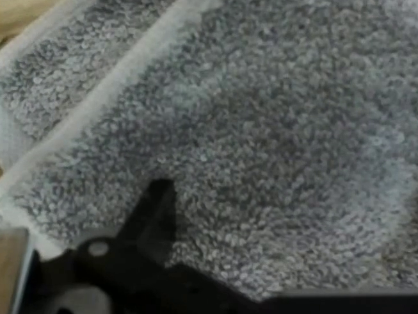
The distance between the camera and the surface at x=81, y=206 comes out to 153 mm.
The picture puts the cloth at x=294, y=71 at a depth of 145 mm.
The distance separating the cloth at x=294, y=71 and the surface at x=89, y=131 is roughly 66 mm.
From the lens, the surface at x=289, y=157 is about 152 mm away.
